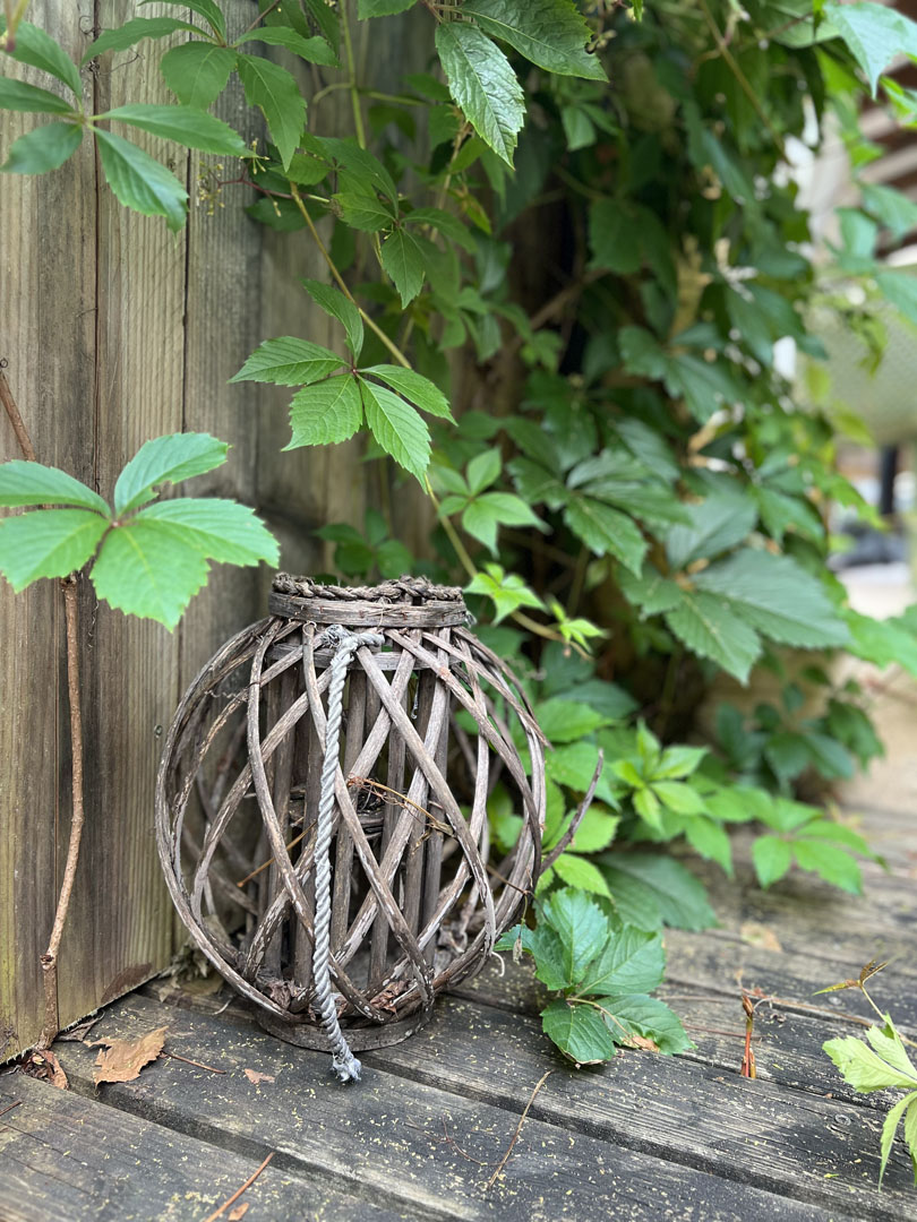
Check whether the width of the round rattan lantern near (377, 790) is under 16 centimetres. Return a boolean. Answer: false
Before I go further, how long is the lantern base ring in cm? Answer: 10.6
Tell me the distance from the camera to the green vine leaf near (182, 127). In cm, please. Answer: 64.6
Could you tell me how long the twisted gray rope is in the real world in cm? Answer: 26.4
